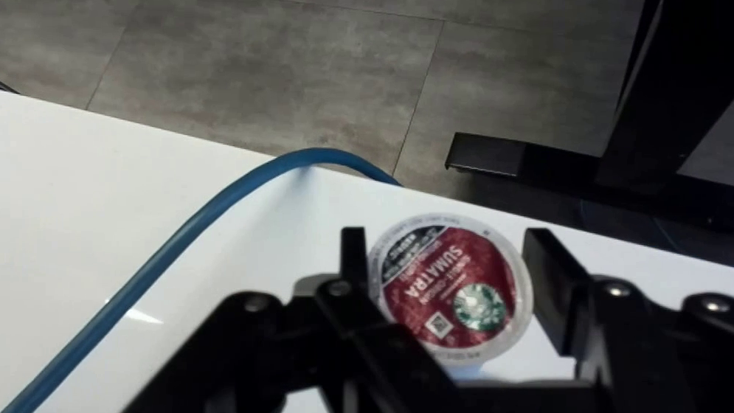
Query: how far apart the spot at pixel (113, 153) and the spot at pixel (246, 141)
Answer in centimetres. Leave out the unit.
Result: 112.5
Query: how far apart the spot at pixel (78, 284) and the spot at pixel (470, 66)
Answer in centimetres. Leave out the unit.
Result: 119.3
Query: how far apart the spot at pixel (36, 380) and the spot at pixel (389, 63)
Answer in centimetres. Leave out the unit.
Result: 128.6
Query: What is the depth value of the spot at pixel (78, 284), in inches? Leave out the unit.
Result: 11.5
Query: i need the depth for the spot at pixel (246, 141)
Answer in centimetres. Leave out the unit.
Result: 142.2
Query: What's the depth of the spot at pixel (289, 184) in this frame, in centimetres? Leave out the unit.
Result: 28.5
